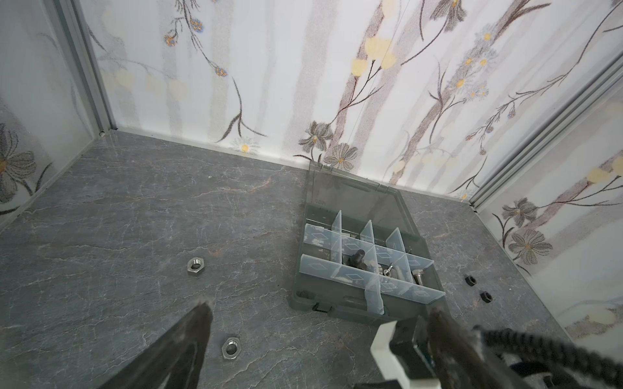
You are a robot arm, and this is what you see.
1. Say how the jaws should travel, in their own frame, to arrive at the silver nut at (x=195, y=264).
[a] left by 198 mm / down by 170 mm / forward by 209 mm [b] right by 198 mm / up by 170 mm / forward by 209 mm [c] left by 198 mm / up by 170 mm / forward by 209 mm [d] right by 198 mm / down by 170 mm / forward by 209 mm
[a]
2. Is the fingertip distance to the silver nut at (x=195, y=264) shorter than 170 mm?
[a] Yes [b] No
[b]
